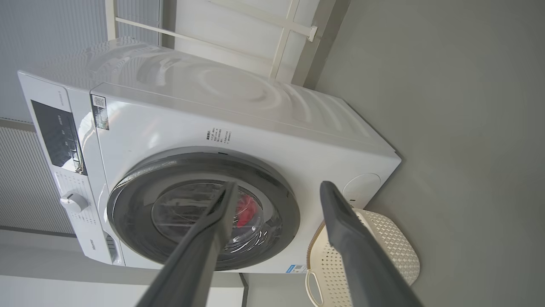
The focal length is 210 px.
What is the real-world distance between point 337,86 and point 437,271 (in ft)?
2.626

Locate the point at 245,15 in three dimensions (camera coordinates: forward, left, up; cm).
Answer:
(111.7, 13.9, 84.6)

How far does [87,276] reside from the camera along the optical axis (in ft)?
5.003

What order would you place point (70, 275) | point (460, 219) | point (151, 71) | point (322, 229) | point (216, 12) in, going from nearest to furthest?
point (460, 219), point (151, 71), point (322, 229), point (216, 12), point (70, 275)

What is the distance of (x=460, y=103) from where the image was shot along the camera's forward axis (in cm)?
43.8

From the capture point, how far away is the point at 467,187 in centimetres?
40.2

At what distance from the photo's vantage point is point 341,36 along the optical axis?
98.5 cm

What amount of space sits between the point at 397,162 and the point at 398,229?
0.555 ft

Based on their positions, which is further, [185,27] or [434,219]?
[185,27]

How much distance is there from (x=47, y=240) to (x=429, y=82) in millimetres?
2618

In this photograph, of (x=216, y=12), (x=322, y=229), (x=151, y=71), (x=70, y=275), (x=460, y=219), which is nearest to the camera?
(x=460, y=219)

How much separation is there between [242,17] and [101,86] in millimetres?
1027

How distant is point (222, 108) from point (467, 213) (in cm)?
53.9

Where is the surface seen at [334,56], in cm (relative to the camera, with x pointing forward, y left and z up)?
(102.9, -31.3, 57.1)

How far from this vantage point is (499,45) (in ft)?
1.225

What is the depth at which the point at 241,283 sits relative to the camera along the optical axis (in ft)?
5.942

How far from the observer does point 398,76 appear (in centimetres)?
61.7

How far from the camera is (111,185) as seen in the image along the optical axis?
1.528 feet

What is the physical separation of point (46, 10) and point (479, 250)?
1.773 m

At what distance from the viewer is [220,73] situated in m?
0.650

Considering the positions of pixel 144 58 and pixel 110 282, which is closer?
pixel 144 58

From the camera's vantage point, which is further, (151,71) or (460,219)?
(151,71)

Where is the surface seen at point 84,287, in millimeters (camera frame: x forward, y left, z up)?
(1486, 1378, -860)
